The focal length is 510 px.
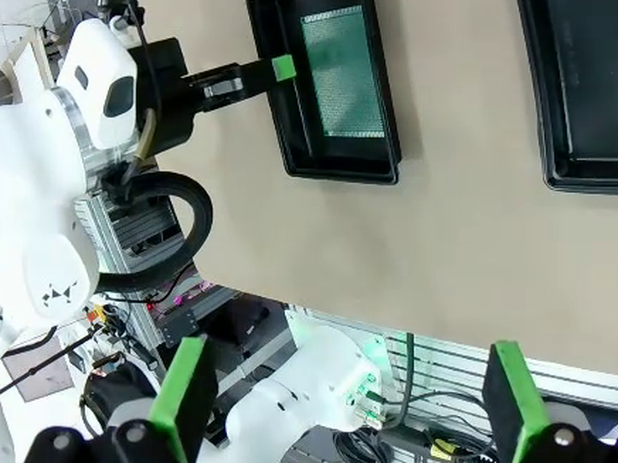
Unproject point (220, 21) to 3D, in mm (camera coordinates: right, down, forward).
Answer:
(-103, -235, 533)

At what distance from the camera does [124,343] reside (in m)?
1.858

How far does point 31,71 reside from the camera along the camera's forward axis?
1.456 meters

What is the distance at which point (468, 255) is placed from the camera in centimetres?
44.4

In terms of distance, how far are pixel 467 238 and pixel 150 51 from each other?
1.013ft

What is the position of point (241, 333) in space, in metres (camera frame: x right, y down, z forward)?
(-0.355, 0.534, 2.602)

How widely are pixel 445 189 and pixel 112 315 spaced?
166.8 cm

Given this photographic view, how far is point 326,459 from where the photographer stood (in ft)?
3.709

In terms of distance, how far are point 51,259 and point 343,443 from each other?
0.839 m

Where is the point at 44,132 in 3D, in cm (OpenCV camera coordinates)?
(-18.8, -6.8, 32.1)

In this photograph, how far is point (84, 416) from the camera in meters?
1.806

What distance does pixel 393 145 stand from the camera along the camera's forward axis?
418mm

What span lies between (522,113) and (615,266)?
0.142 metres

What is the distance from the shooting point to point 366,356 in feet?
2.753

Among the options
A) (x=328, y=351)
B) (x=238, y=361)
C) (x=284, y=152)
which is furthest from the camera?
(x=238, y=361)

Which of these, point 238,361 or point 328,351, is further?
point 238,361

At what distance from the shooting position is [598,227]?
34.1 centimetres

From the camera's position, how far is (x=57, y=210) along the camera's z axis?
1.092 ft

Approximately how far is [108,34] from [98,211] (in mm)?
1435

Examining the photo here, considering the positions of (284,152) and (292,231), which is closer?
(284,152)

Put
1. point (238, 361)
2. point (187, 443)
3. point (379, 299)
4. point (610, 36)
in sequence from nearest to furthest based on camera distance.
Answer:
point (187, 443)
point (610, 36)
point (379, 299)
point (238, 361)

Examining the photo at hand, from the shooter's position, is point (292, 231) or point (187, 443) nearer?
point (187, 443)

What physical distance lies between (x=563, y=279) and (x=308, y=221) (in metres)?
0.294
